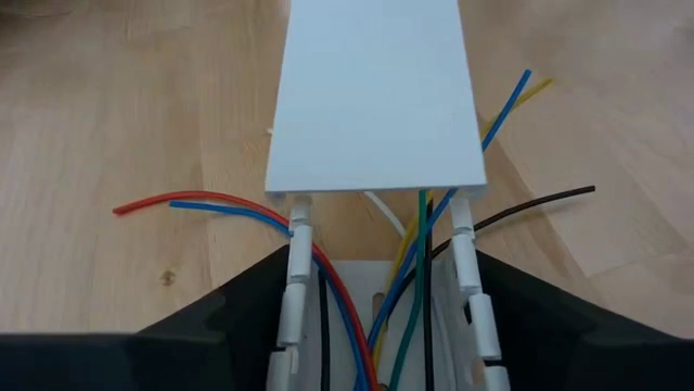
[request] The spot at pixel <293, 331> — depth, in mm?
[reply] 79mm
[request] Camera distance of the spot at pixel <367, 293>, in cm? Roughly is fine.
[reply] 12cm
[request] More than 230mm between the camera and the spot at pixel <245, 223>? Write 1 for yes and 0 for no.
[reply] 0
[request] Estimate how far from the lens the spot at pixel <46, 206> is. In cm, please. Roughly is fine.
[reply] 15cm
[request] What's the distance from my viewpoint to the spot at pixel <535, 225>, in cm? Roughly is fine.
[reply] 13cm
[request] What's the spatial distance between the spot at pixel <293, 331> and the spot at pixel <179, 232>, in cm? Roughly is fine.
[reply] 8cm
